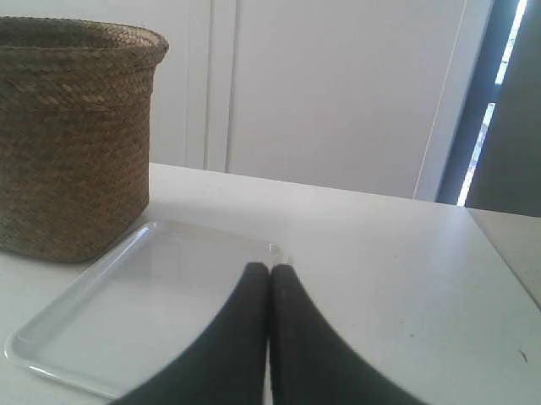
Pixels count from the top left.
Operator: How far from the tray at pixel (128, 313) is the basket at pixel (73, 134)? Tell me briefly.
Robot: Best guess: 0.175 m.
Operator: Please report the distance between the lens and the tray at pixel (128, 313). Tell me briefly.
Robot: It's 0.397 m away.
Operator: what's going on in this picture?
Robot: a dark gripper is in front of a white surface that has a shallow clear tray and a woven container on it, with pale panels behind.
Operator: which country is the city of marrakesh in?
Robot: marrakesh is in morocco.
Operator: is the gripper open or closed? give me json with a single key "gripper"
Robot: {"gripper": "closed"}
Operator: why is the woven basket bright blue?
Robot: the woven basket isn't blue, it's brown.
